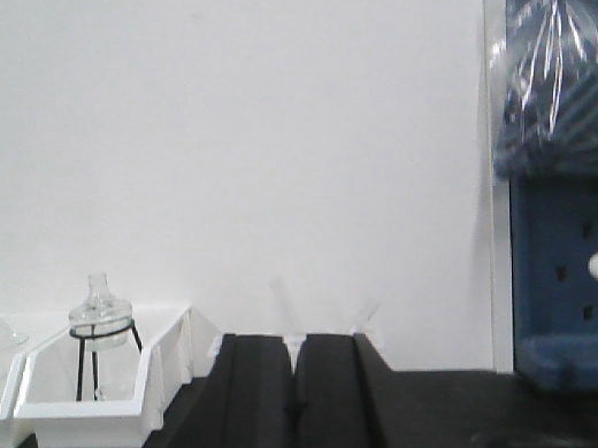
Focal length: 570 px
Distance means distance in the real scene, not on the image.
Pixel (347, 76) from pixel (508, 333), distance?
=> About 0.438 m, straight-line.
Estimate the distance that separates pixel (426, 224) and pixel (313, 198).
=> That's roughly 0.169 m.
Taking 0.44 m as the threshold, is pixel (347, 76) beyond it from the camera? Yes or no?
=> Yes.
Measure pixel (166, 77) to pixel (489, 240), straight line.
=> That's roughly 0.524 m.
